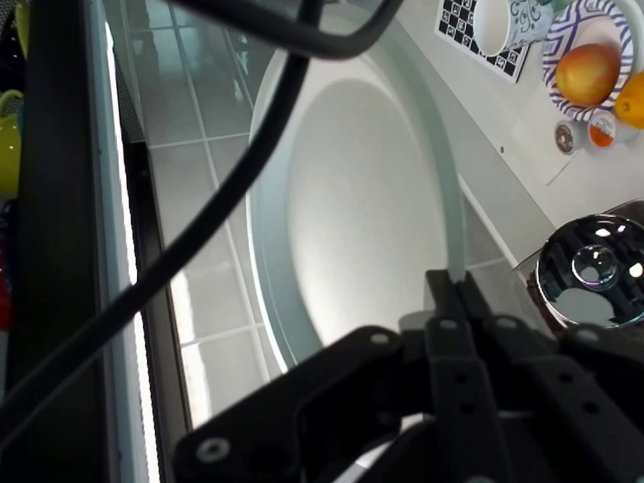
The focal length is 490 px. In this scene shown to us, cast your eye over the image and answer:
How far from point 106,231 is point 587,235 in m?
0.474

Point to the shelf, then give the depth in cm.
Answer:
[55,268], 33.9 cm

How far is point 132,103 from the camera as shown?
1.009m

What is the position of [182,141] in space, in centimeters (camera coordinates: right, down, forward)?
(-25.7, -18.7, 94.4)

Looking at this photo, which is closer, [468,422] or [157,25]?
[468,422]

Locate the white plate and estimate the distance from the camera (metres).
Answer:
(360,215), 0.234 metres

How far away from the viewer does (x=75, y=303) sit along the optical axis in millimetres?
321

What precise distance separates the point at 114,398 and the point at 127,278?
10.9 centimetres

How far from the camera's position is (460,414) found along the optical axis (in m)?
0.085

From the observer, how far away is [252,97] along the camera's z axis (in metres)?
1.014

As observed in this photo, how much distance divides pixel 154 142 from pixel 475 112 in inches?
24.32

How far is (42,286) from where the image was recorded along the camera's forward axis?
33.0 cm

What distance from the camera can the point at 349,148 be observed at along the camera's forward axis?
0.755 ft

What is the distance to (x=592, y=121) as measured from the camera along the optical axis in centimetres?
63.0

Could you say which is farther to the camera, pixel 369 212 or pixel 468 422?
pixel 369 212

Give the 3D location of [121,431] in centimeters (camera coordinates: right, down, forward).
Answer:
(-11.1, 10.7, 28.6)

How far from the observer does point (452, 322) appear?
12.5cm

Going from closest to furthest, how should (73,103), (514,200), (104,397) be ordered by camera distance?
(104,397) < (73,103) < (514,200)

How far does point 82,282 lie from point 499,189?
0.709m
